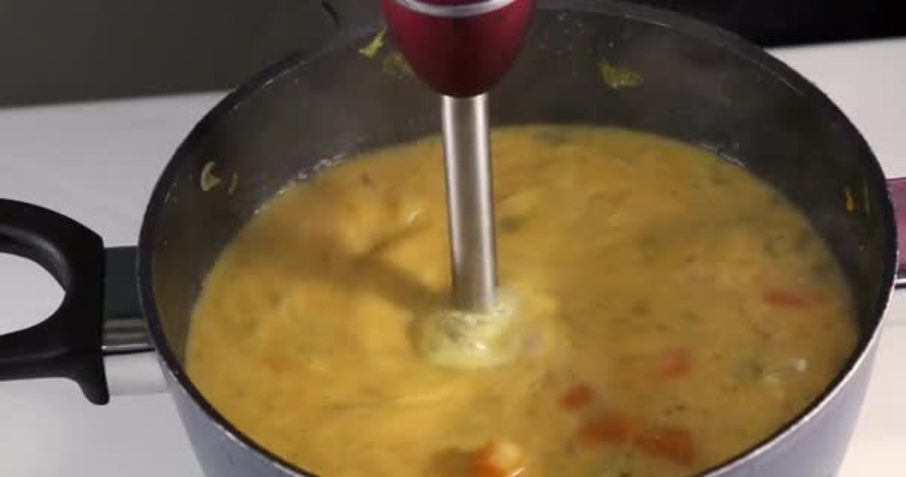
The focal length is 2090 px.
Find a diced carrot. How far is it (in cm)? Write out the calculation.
Pixel: (792, 298)
Edges: (763, 297), (823, 300)
Size in pixels = √((823 - 763)² + (300 - 297)²) = 60 px
Real size ≈ 2.3 cm
Distance from the camera = focal length × real size / size in pixels = 2090 × 2.3 / 60 = 80.1 cm
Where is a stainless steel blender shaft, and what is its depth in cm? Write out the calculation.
Pixel: (470, 201)
Edges: (464, 99), (476, 309)
Size in pixels = √((476 - 464)² + (309 - 99)²) = 210 px
Real size ≈ 7.4 cm
Distance from the camera = focal length × real size / size in pixels = 2090 × 7.4 / 210 = 73.6 cm
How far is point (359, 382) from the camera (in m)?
0.791
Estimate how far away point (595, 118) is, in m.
0.912
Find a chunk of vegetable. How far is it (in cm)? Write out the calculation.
Pixel: (605, 428)
Edges: (577, 437), (632, 424)
Size in pixels = √((632 - 577)² + (437 - 424)²) = 57 px
Real size ≈ 2.1 cm
Distance from the camera = focal length × real size / size in pixels = 2090 × 2.1 / 57 = 77.0 cm
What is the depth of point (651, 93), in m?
0.886
